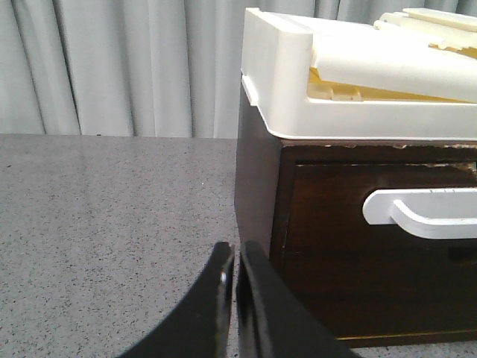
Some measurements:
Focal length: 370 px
The gripper should back off from the white tray seen at (298, 83); which way should it move sideways? -> left
I need the image direction: is the white handle up or down from the white tray seen at (298, 83) in this shot? -> down
Moving the white tray seen at (298, 83) horizontally to reach the white handle: right or left? -> right
Moving the gripper 0.095 m ahead, are its fingertips carried past the white handle? -> nope
